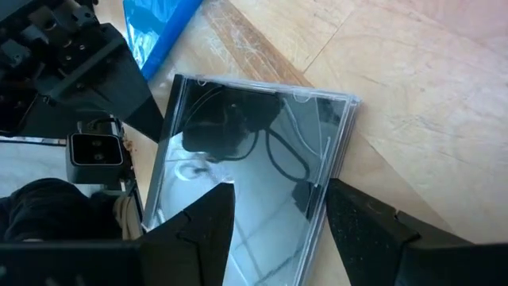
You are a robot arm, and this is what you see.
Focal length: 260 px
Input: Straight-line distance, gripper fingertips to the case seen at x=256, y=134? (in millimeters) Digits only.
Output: 41
